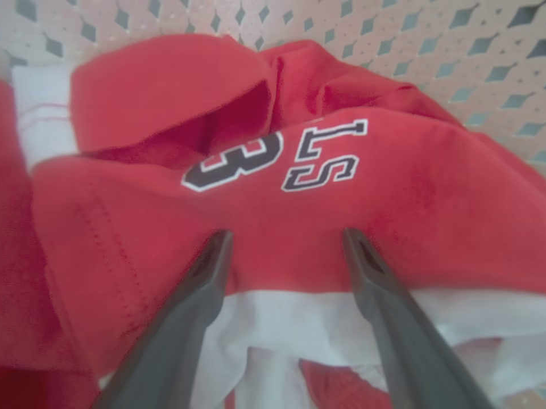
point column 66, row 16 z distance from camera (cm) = 10.3
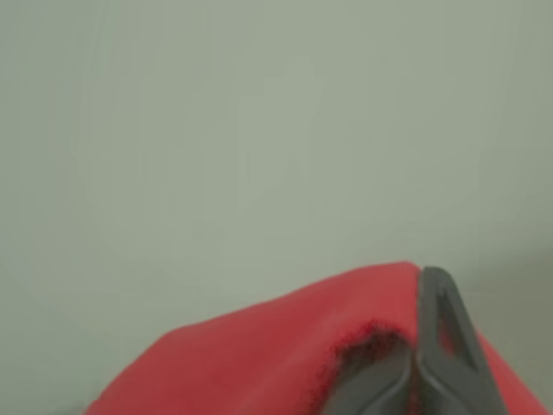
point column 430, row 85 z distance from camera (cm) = 45.3
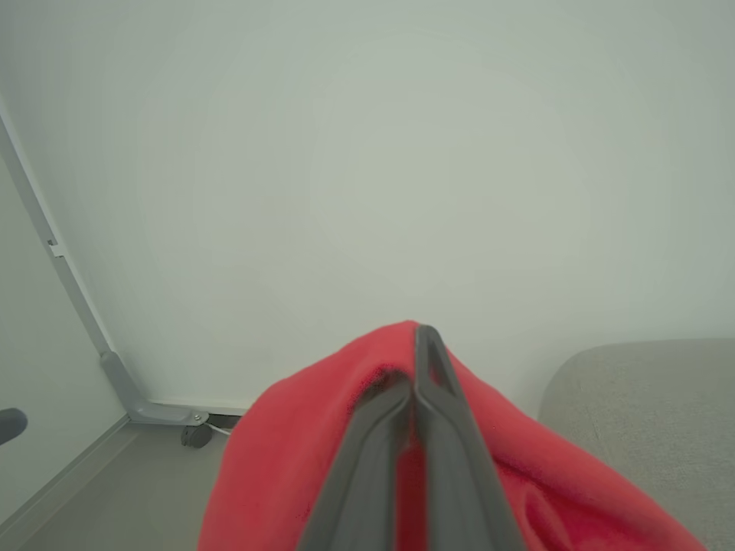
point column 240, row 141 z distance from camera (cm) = 66.9
